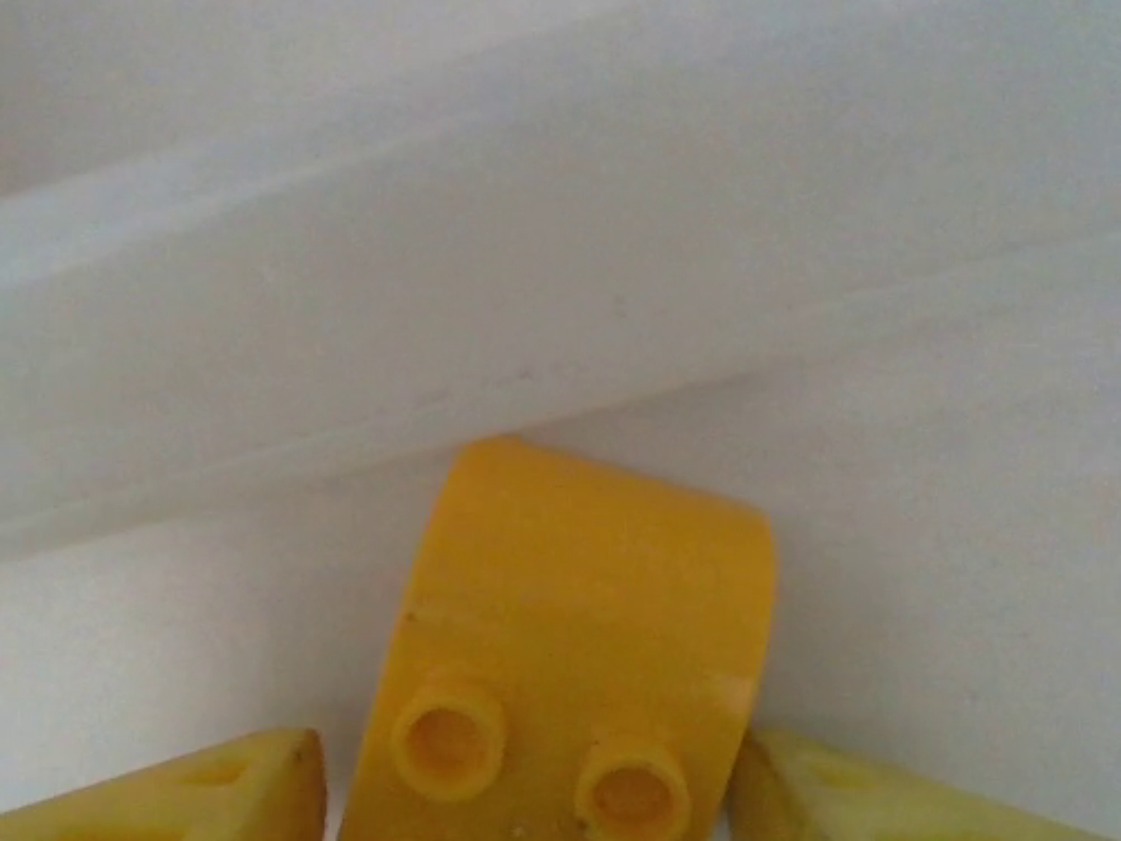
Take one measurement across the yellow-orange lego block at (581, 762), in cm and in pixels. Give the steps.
Actual span ≈ 3.0 cm
Opposite edges: (374, 703), (718, 801)
Apparent span = √((718 - 374)² + (801 - 703)²) = 358 px
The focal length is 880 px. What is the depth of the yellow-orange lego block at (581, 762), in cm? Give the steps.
Distance = focal length × actual span / apparent span = 880 × 3.0 / 358 = 7.4 cm
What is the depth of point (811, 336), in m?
0.088
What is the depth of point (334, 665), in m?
0.098
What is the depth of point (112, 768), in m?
0.102
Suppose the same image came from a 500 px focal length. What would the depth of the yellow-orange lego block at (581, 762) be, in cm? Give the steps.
Distance = focal length × actual span / apparent span = 500 × 3.0 / 358 = 4.2 cm
